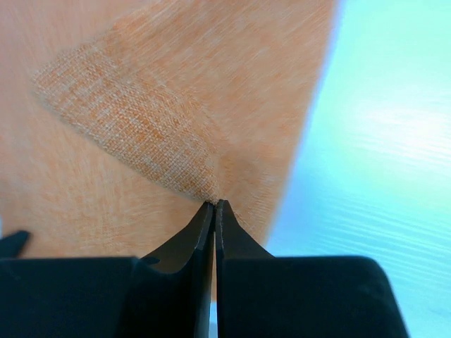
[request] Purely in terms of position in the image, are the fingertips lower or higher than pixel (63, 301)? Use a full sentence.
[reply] The fingertips are higher in the image.
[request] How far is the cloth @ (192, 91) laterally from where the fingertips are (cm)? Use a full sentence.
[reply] The left/right displacement of the cloth @ (192, 91) relative to the tool tip is 1.7 cm to the left.
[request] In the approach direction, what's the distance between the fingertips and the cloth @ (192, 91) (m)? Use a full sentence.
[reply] To be level with the cloth @ (192, 91), the gripper must still advance 0.074 m.
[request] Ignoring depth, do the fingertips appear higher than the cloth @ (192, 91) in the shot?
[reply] No.
